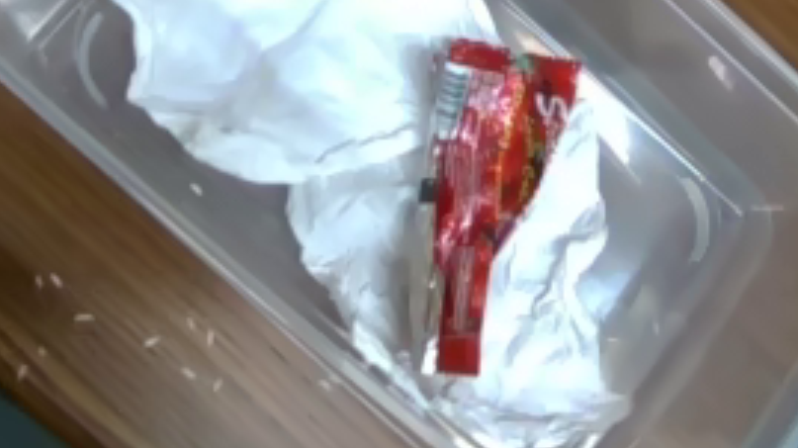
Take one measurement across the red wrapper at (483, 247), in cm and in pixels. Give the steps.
Actual size ≈ 13.2 cm
Opposite edges: (465, 375), (512, 52)
Size in the image = √((512 - 465)² + (375 - 52)²) = 326 px
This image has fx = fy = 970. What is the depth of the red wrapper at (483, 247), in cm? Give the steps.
Distance from the camera = focal length × actual size / size in the image = 970 × 13.2 / 326 = 39.3 cm
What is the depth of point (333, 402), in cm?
40.2
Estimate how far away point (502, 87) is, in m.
0.400
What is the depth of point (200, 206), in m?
0.398
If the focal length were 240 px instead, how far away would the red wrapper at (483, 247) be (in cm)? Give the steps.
Distance from the camera = focal length × actual size / size in the image = 240 × 13.2 / 326 = 9.7 cm
